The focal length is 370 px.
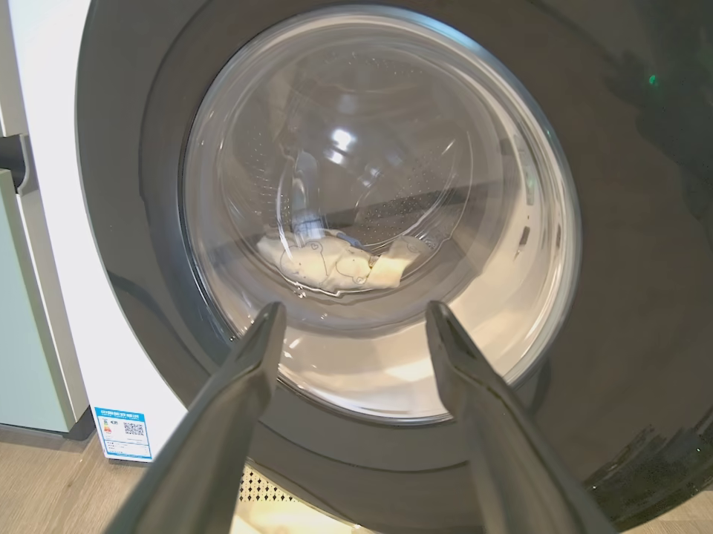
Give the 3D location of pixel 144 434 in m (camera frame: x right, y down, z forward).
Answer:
(-0.302, 0.240, 0.514)

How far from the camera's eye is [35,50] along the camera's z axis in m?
0.273

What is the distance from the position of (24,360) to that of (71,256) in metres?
0.184

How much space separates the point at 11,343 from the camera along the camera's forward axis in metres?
0.418

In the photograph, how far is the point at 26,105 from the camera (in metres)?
0.301

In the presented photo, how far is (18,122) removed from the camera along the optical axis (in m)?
0.308

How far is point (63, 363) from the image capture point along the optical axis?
17.63 inches

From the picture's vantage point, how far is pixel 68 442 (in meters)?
0.586

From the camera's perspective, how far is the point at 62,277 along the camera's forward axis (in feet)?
1.246

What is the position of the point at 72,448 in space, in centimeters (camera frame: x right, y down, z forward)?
(-46.4, 29.8, 58.0)

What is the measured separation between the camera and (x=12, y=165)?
321 mm

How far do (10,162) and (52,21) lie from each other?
0.457 feet

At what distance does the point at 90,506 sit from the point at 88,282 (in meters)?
0.370

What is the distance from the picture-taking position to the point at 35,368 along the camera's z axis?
0.442 m

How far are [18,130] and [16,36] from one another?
3.20 inches

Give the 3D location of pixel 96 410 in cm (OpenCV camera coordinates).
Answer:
(-35.3, 19.5, 48.5)

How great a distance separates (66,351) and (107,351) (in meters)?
0.064
